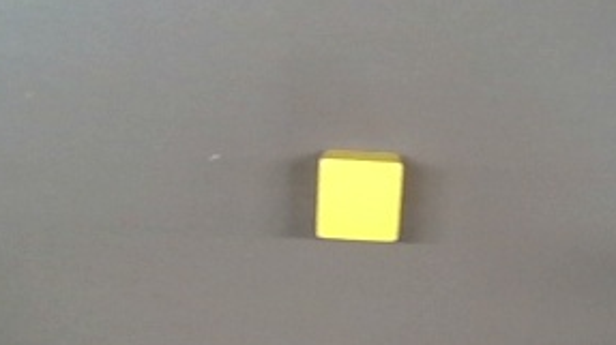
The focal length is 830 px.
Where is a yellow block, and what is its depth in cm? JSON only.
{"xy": [355, 181], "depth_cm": 51.2}
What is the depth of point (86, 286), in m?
0.59
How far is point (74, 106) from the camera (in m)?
0.56
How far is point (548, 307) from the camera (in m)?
0.57
